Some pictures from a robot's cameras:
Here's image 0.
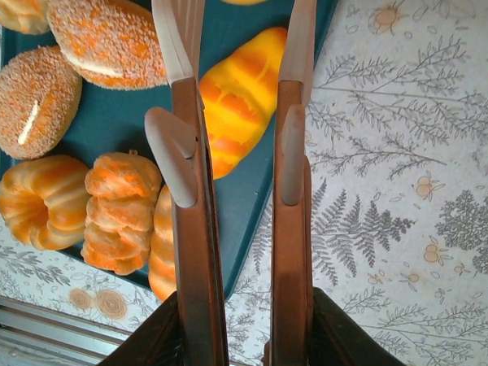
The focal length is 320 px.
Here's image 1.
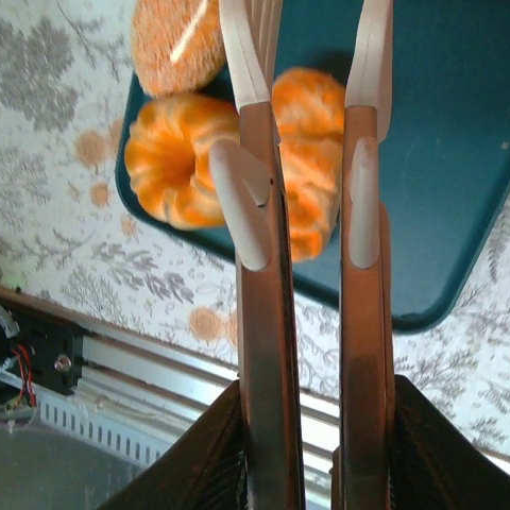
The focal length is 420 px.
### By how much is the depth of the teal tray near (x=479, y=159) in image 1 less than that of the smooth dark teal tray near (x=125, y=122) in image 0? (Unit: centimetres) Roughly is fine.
4 centimeters

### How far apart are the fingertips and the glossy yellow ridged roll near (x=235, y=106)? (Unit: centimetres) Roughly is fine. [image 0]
16 centimeters

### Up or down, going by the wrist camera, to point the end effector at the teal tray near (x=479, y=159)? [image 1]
up

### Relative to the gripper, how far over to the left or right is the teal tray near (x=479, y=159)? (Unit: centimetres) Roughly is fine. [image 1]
right 10 centimeters

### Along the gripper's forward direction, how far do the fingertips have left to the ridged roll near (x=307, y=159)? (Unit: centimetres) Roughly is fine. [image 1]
16 centimeters

